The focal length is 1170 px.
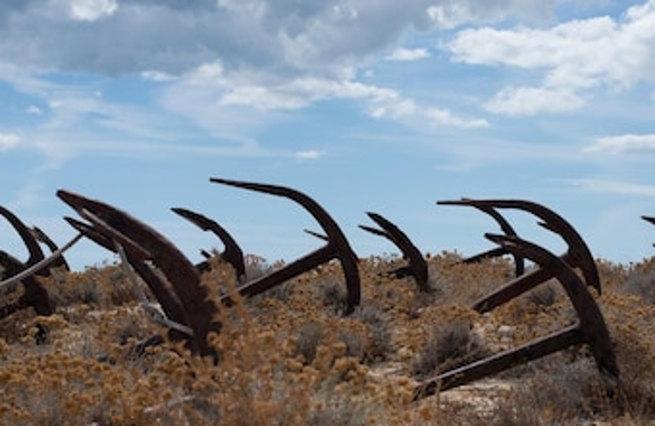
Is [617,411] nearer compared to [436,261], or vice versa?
[617,411]

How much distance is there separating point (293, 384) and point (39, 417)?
135cm

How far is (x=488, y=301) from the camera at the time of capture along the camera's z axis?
8950 millimetres

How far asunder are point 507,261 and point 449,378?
488 inches

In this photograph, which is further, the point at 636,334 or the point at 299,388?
the point at 636,334

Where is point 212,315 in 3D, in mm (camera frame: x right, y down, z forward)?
(-551, 493, 5674)

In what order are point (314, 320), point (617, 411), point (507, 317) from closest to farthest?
point (617, 411)
point (314, 320)
point (507, 317)

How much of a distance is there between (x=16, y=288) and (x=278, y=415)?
30.5 feet

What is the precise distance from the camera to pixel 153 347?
23.6 feet

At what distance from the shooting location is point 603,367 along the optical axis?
297 inches

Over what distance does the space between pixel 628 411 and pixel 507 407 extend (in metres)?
0.80

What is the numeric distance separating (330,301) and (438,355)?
4.08 meters

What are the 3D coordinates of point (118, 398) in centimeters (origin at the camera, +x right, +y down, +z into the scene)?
(-98, 87, 555)

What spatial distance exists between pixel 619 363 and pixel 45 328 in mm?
6236

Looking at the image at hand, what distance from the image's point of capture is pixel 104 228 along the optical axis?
5.52m

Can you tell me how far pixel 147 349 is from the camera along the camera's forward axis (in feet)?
23.8

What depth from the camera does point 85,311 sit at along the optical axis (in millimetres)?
14522

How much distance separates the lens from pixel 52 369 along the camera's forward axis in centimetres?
618

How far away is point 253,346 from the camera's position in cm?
494

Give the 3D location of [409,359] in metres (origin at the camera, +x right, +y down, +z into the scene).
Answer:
(0.73, 1.30, 10.35)

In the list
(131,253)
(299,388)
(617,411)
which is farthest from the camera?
(617,411)

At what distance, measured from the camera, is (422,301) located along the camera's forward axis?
45.6 feet

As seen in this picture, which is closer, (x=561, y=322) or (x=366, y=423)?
(x=366, y=423)
